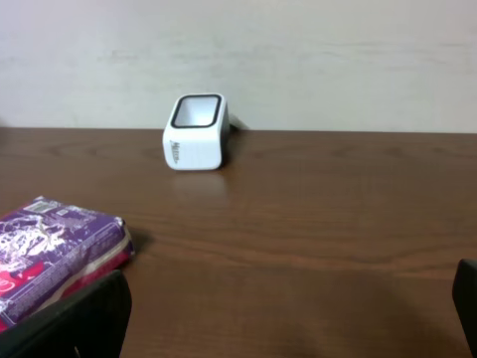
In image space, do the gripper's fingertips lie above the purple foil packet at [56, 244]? No.
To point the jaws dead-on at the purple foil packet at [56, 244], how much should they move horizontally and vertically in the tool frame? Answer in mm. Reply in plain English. In gripper coordinates, pointing the fingers straight at the purple foil packet at [56, 244] calls for a shift of 201 mm to the left and 98 mm down.
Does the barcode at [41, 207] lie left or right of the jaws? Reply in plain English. To grasp the barcode at [41, 207], the jaws have to slide left.
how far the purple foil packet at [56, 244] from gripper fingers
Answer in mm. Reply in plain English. From the end effector fingertips to the purple foil packet at [56, 244] it is 273 mm.
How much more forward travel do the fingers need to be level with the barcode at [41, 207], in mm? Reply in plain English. Only counting the approach direction, the barcode at [41, 207] is forward of the fingertip plane by 217 mm.
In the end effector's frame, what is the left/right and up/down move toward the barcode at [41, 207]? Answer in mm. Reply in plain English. In the gripper's frame, pointing the fingers straight at the barcode at [41, 207] calls for a shift of 256 mm to the left and 96 mm down.
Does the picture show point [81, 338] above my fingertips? No.
